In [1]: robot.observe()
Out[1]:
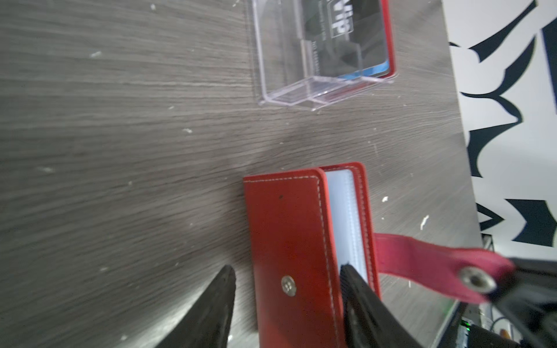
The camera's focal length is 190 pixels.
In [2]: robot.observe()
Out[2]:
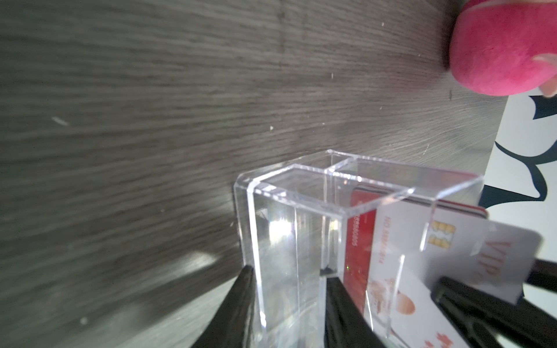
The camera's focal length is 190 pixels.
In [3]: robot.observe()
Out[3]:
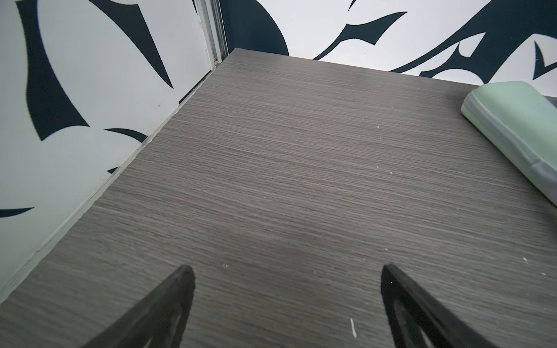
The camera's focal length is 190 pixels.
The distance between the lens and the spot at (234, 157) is 23.1 centimeters.
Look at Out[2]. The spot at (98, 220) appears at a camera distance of 6.4 centimeters.
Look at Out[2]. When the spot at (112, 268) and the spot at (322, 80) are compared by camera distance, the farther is the spot at (322, 80).
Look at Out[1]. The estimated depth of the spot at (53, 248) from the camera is 8.6 centimeters.
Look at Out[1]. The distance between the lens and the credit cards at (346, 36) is 13.9 centimeters.
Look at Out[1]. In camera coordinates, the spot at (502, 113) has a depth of 45.5 centimeters.
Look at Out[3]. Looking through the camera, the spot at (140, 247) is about 16.5 centimeters away.
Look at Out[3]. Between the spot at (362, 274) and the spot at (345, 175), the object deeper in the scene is the spot at (345, 175).
